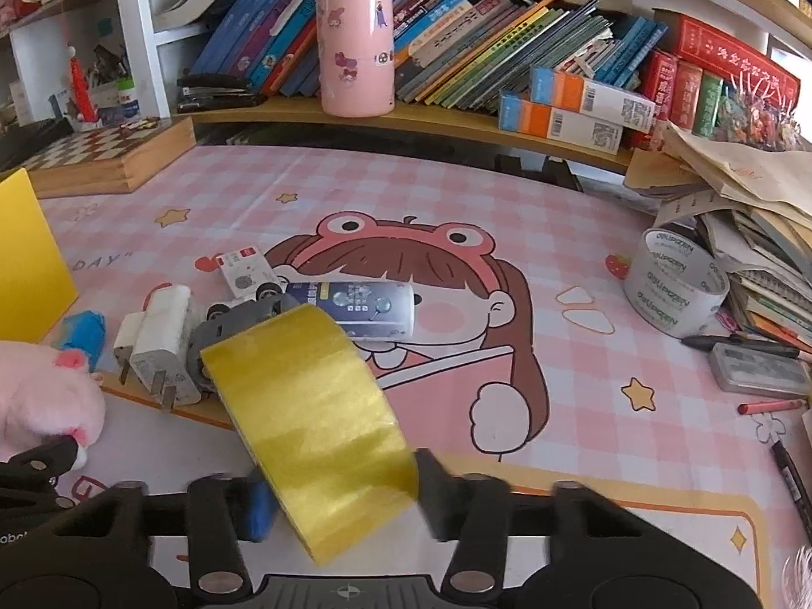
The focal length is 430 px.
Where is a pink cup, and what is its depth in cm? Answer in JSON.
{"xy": [356, 49], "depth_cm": 36.6}
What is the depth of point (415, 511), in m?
0.18
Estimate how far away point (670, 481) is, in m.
0.17
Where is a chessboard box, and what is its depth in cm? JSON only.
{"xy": [104, 152], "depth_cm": 40.5}
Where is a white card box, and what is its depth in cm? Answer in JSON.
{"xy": [247, 270], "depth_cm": 27.4}
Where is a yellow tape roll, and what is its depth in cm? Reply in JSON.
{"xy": [309, 410], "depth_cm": 12.2}
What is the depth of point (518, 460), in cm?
19.1
